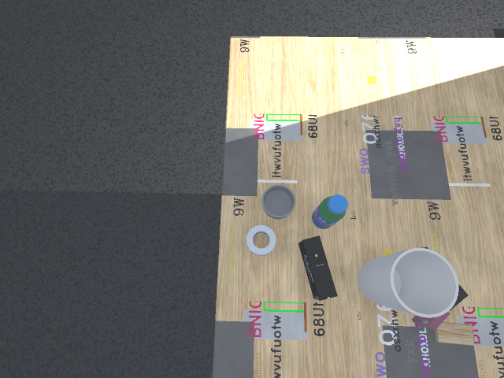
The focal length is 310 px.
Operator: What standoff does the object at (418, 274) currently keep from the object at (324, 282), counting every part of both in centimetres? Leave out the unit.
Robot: 6
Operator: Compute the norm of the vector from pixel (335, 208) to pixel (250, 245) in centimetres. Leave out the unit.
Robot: 18
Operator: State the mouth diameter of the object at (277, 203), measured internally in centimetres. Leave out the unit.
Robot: 6
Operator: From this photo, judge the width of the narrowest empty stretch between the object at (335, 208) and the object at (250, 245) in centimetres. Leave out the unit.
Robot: 8
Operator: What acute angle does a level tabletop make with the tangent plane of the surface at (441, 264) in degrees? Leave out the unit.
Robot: 88
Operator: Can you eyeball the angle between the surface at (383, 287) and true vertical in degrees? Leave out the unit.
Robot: 1
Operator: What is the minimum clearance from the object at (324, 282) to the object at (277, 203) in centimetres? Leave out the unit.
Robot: 5
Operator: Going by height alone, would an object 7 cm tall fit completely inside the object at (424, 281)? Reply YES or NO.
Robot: YES
